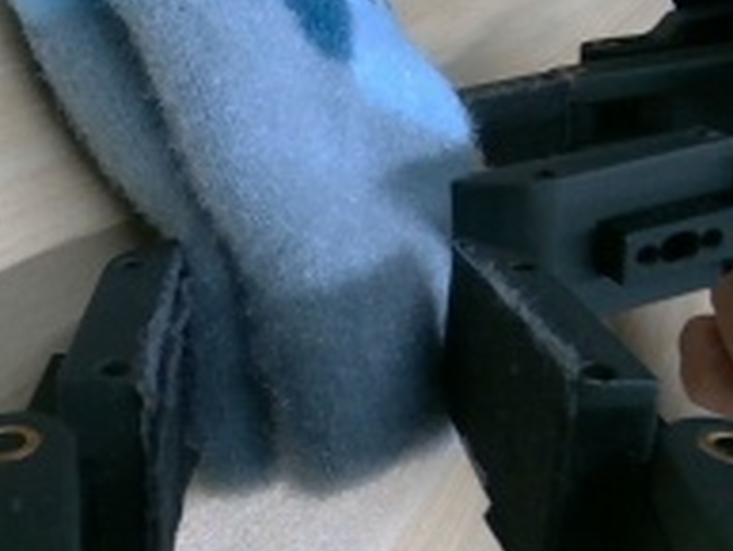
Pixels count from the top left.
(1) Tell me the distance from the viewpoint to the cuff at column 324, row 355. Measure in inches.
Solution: About 4.0 inches.
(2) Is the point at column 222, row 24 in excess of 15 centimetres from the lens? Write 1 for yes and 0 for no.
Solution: 0
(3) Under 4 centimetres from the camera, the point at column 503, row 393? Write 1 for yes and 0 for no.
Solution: 0
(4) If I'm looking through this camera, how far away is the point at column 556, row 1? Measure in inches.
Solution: About 10.9 inches.
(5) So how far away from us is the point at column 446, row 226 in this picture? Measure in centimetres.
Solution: About 12.0 centimetres.
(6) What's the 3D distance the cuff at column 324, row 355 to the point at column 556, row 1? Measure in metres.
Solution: About 0.213 metres.
